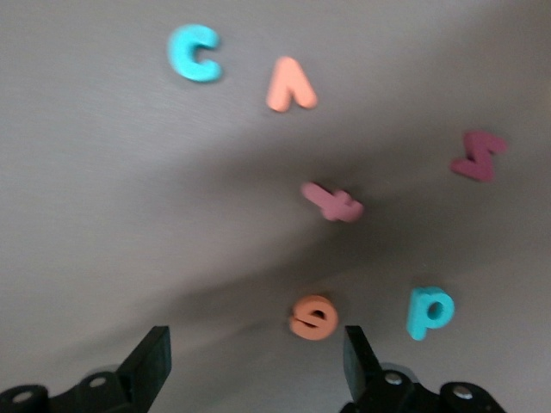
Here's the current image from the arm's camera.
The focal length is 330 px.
The surface at (x=201, y=114) and the surface at (x=70, y=285) sit about 11.9 centimeters from each other.
Comparing the surface at (x=253, y=77) and the surface at (x=152, y=335), the smaller distance from the camera belongs to the surface at (x=152, y=335).
Looking through the camera, the surface at (x=18, y=218) is about 17.3 centimeters away.
The 3D distance between the surface at (x=205, y=200) and the surface at (x=18, y=218) comes to 9.7 centimeters.
Measured in 3D, the distance from the surface at (x=368, y=226) to the surface at (x=253, y=77) is 10.3 centimeters.
